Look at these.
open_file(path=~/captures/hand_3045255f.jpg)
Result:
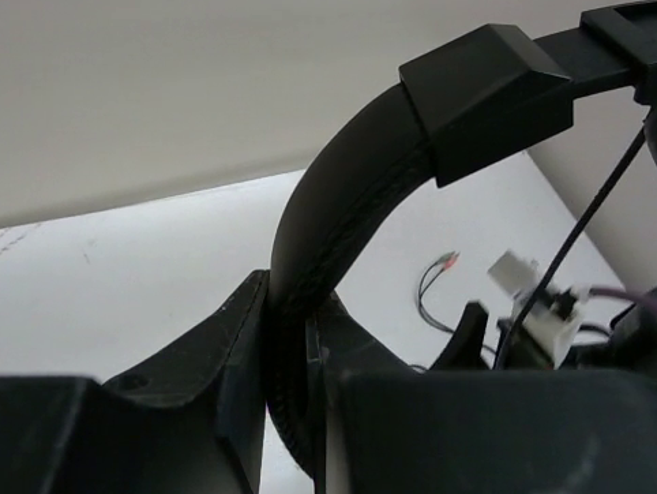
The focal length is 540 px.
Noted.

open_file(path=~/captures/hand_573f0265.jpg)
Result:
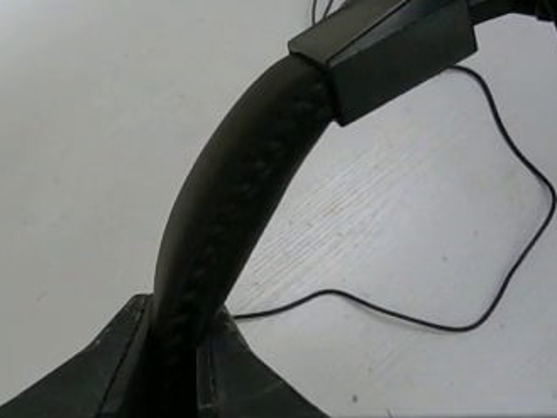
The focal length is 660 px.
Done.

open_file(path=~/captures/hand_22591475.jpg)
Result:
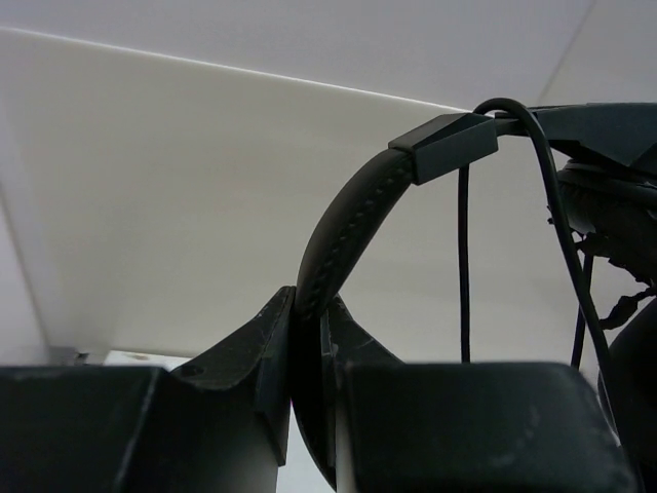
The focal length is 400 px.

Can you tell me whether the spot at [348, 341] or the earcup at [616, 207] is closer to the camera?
That would be the spot at [348, 341].

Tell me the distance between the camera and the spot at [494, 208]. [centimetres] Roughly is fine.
It's about 60 centimeters away.

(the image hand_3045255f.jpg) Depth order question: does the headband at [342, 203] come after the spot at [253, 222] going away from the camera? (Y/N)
N

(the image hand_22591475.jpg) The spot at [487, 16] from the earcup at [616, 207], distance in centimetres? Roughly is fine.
Approximately 41 centimeters.

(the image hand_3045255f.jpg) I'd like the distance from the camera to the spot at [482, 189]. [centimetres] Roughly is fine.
It's 94 centimeters away.

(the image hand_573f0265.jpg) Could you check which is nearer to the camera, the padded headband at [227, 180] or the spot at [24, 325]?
That would be the padded headband at [227, 180].

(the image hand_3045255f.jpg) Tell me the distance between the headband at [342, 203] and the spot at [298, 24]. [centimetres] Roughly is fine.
I get 56 centimeters.

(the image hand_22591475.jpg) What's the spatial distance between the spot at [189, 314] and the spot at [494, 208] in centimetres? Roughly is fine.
I get 53 centimeters.

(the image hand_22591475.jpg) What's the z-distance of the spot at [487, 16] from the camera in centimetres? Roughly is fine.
Close to 44 centimeters.

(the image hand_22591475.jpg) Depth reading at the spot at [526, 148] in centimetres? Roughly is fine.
That's 54 centimeters.

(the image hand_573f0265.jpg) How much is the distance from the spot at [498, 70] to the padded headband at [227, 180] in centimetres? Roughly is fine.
~53 centimeters

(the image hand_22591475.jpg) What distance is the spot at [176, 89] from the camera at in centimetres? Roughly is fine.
Its depth is about 46 centimeters.

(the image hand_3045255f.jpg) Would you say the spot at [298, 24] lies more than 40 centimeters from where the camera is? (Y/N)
Y

